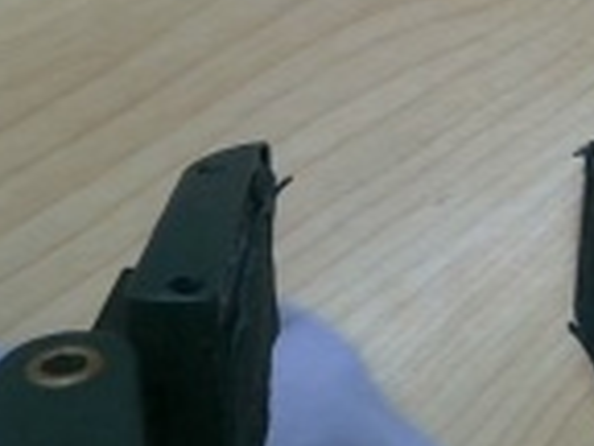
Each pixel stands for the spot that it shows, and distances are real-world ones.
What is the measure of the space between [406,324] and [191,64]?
76mm

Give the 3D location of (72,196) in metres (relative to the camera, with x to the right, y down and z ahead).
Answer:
(-0.046, -0.006, 0.185)

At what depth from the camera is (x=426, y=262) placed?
0.179 m

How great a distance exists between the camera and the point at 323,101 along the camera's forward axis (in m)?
0.196

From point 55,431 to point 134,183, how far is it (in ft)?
0.414

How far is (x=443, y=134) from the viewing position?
0.192 m

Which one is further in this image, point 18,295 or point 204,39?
point 204,39

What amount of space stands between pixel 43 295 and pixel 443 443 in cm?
8.0

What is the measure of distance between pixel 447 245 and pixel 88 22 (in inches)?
3.78

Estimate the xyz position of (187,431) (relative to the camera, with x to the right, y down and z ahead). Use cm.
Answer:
(-0.9, 1.7, 7.6)

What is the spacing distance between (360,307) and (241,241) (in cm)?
9.3

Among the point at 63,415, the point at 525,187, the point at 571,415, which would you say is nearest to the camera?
the point at 63,415

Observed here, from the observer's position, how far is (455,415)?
165 mm

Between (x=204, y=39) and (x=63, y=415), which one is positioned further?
(x=204, y=39)

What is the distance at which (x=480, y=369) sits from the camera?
0.169 metres

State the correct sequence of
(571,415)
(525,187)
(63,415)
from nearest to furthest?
1. (63,415)
2. (571,415)
3. (525,187)

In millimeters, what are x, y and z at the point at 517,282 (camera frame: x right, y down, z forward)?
(44, 12, 177)

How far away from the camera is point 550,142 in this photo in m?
0.192

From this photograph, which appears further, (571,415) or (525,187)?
(525,187)

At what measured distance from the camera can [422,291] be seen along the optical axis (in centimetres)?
17.6

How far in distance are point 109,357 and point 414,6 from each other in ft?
0.511

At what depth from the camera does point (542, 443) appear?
0.163 m

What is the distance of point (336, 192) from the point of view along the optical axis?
18.6 centimetres
